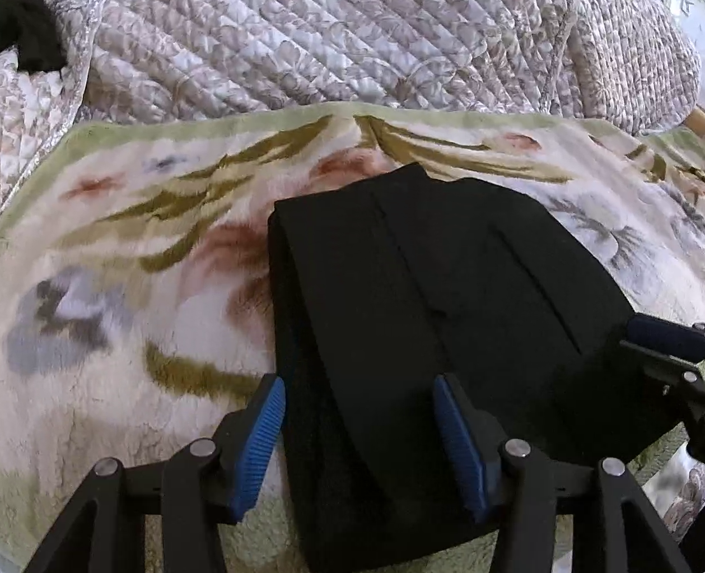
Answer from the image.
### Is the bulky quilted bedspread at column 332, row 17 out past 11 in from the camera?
Yes

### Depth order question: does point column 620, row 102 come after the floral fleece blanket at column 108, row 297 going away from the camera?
Yes

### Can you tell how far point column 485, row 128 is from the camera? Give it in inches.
16.2

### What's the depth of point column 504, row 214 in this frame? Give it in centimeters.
20.2

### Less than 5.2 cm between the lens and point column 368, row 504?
No

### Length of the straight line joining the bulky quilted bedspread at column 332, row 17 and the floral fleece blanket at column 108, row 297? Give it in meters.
0.448

